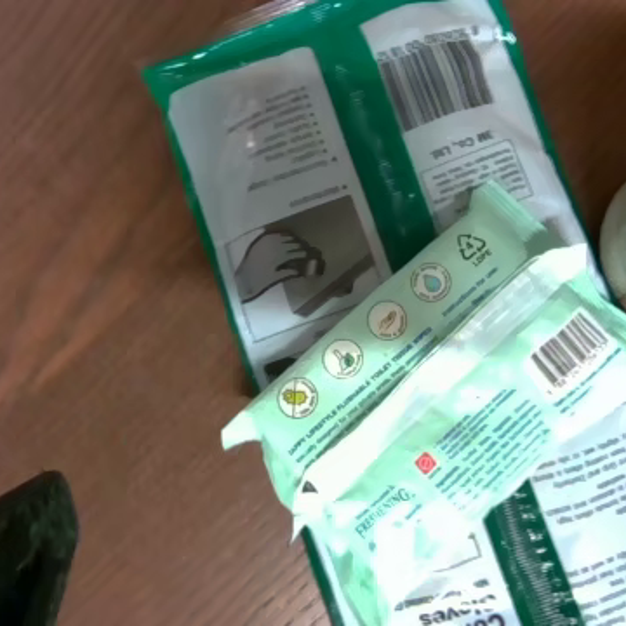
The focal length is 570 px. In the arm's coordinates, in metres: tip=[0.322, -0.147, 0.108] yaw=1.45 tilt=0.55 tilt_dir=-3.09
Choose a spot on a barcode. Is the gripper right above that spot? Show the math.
Barcode: at (437, 86)
Spot straight below the gripper: (373, 451)
Offset right in the image ~ 0.022 m
Offset up in the image ~ 0.130 m
Image right, in the arm's axes = (cos(yaw), sin(yaw)) = (cos(1.45), sin(1.45)) = (0.121, 0.993)
Image up, in the arm's axes = (-sin(yaw), cos(yaw)) = (-0.993, 0.121)
Move = offset right * image right + offset up * image up = 0.022 * (0.121, 0.993) + 0.130 * (-0.993, 0.121) = (-0.126, 0.038) m
Target = tip + move = (0.322, -0.147) + (-0.126, 0.038) = (0.196, -0.109) m
Distance to move = sqrt((-0.126)**2 + 0.038**2) = 0.132 m
Lined up (within 0.02 m)? 0.132 >= 0.02, so no
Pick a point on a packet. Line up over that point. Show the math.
Packet: at (346, 372)
Spot straight below the gripper: (373, 451)
Offset right in the image ~ -0.009 m
Offset up in the image ~ 0.025 m
Image right, in the arm's axes = (cos(yaw), sin(yaw)) = (cos(1.45), sin(1.45)) = (0.121, 0.993)
Image up, in the arm's axes = (-sin(yaw), cos(yaw)) = (-0.993, 0.121)
Move = offset right * image right + offset up * image up = -0.009 * (0.121, 0.993) + 0.025 * (-0.993, 0.121) = (-0.026, -0.006) m
Target = tip + move = (0.322, -0.147) + (-0.026, -0.006) = (0.296, -0.153) m
Distance to move = sqrt((-0.026)**2 + (-0.006)**2) = 0.027 m
Lined up already (within 0.02 m)? 0.027 >= 0.02, so no
